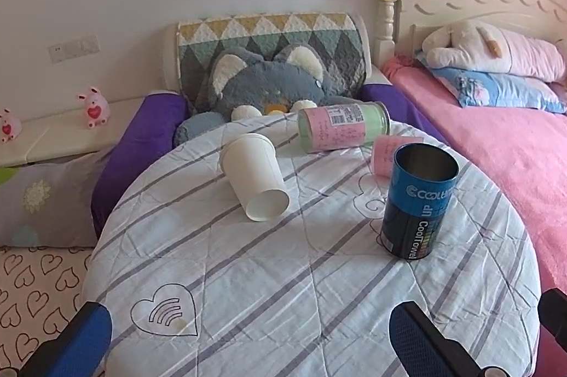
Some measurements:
1. Would you say the toppled pink-green canister or the white paper cup located at column 255, row 179 is farther from the camera?
[a] the white paper cup
[b] the toppled pink-green canister
b
2. would the white paper cup located at column 255, row 179 be more than 10 cm across
[a] No
[b] Yes
a
3. Compare the upright blue can with the pink cup located at column 384, row 155: which one is closer to the camera?
[a] the pink cup
[b] the upright blue can
b
